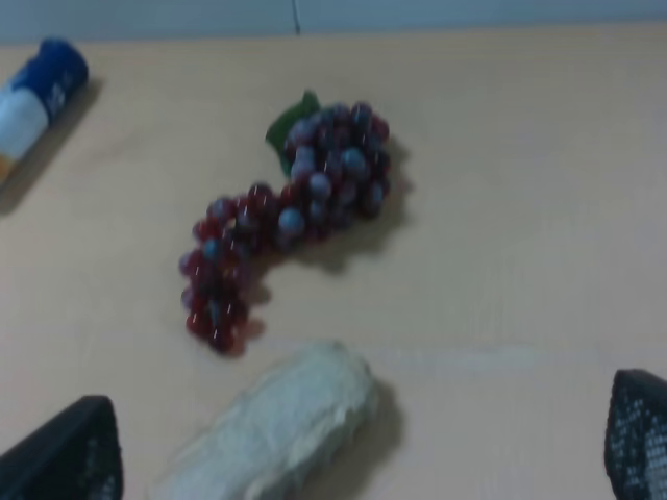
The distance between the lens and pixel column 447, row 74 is 60.8 cm.
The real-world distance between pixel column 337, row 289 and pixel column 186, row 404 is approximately 13.4 cm.
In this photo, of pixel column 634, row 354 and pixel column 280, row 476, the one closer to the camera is pixel column 280, row 476.
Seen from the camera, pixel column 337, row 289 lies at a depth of 46.6 cm.
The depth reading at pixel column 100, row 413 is 11.1 cm.
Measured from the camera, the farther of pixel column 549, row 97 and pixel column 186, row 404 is pixel column 549, row 97.
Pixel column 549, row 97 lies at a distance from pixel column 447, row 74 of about 9.8 cm.
